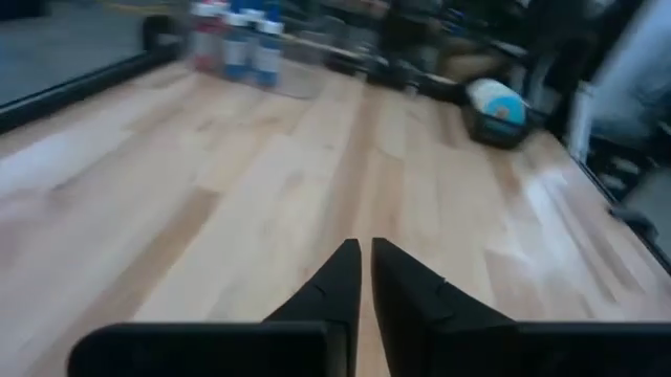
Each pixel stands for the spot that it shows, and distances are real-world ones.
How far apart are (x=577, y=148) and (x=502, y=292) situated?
1.548 ft

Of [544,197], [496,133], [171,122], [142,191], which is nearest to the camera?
[142,191]

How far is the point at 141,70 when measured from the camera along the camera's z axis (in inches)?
19.80

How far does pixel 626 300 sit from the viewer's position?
33.7 cm

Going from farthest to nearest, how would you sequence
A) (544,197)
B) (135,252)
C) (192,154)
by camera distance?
(544,197), (192,154), (135,252)

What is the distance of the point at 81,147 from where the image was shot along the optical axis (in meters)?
0.34

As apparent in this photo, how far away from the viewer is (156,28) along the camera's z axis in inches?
23.67

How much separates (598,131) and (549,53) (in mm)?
224

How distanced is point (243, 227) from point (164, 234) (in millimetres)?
64

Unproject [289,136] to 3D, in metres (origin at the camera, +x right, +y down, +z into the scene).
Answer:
(-0.064, -0.074, 0.453)

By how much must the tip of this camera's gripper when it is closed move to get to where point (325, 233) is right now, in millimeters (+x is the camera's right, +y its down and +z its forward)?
(-22, 19, 211)

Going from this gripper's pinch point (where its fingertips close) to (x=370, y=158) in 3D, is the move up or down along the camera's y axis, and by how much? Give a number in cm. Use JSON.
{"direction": "up", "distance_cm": 6.4}

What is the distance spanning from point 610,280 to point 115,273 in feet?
1.52

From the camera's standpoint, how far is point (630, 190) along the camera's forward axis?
73.7 centimetres

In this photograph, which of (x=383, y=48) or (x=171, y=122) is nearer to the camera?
(x=171, y=122)

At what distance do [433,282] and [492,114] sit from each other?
1.824ft

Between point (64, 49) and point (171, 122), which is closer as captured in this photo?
point (171, 122)

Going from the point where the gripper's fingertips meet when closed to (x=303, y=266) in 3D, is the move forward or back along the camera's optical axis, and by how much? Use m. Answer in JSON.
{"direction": "forward", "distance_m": 0.173}

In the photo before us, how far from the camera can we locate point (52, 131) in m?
0.35

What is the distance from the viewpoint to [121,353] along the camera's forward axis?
0.114ft

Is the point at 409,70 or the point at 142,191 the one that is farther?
the point at 409,70

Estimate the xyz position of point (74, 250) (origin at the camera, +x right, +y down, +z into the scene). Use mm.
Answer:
(-193, 43, 246)

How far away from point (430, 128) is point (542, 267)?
1.004 ft

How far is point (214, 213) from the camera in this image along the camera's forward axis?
30.9 centimetres

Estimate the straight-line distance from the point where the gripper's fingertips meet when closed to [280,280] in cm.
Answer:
17.4

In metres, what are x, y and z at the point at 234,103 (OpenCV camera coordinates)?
(-0.152, -0.131, 0.498)

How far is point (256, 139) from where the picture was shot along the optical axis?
0.43 meters
